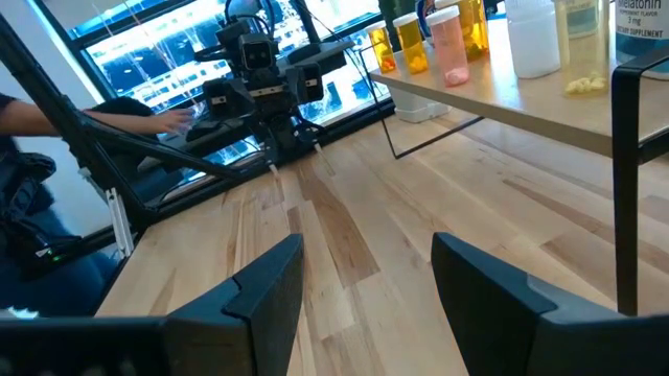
### what correction lines the end effector up with the white bottle @ (x=539, y=67)? horizontal and vertical
Roughly is fine.
131 mm right, 52 mm up.

### Should the hand be moved left or right to match up with the large white cap @ (x=408, y=19)?
Right.

### Estimate how much forward motion is left before the fingertips draw even with the large white cap @ (x=408, y=19). Roughly is fine.
305 mm.

### How far is the white bottle @ (x=539, y=67) in front of your fingers, counting only the direction they point? Roughly is fine.
161 mm.

